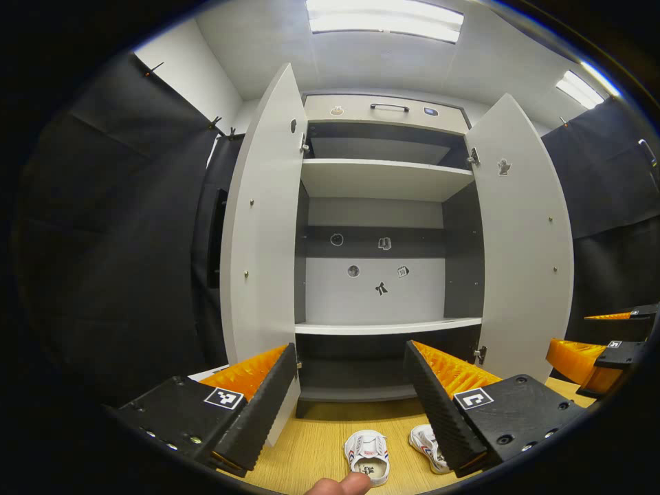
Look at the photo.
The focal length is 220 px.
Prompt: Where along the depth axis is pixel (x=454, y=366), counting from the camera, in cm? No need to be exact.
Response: 9 cm.

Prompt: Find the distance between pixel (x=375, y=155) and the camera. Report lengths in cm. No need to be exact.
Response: 73 cm.

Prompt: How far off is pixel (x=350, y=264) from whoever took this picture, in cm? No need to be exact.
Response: 73 cm.

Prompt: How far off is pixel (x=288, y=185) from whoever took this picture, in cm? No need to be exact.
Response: 43 cm.

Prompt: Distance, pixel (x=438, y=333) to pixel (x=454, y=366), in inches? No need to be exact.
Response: 27 in.

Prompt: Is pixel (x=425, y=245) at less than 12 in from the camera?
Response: No.

